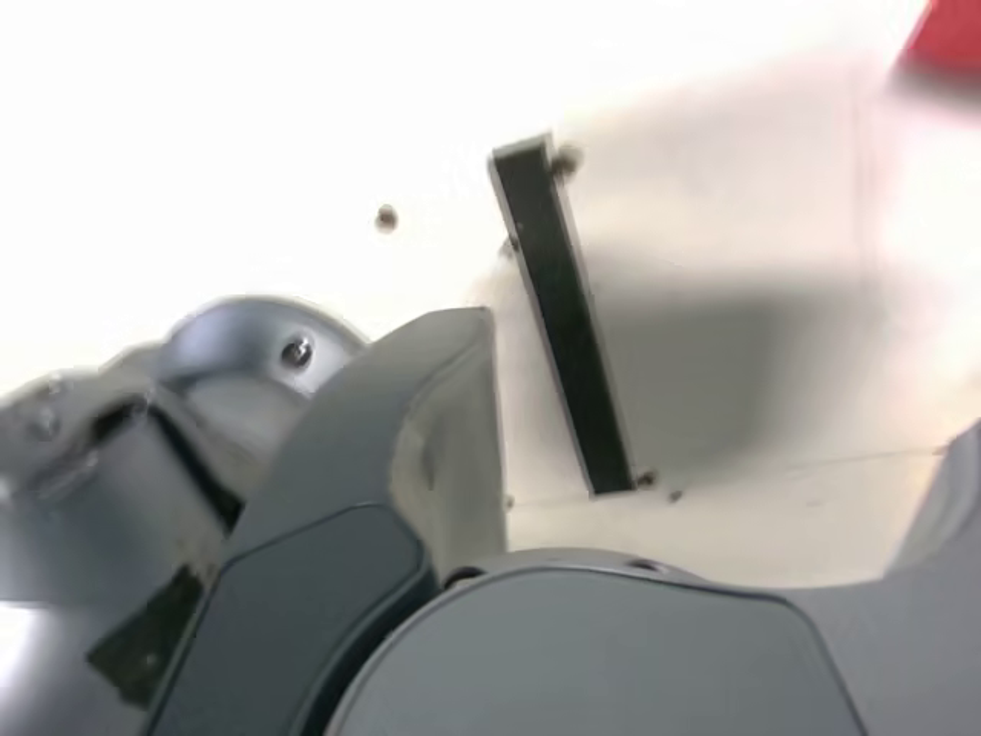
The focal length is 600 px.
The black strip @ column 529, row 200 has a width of 1.9 centimetres.
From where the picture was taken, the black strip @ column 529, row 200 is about 20.2 centimetres away.
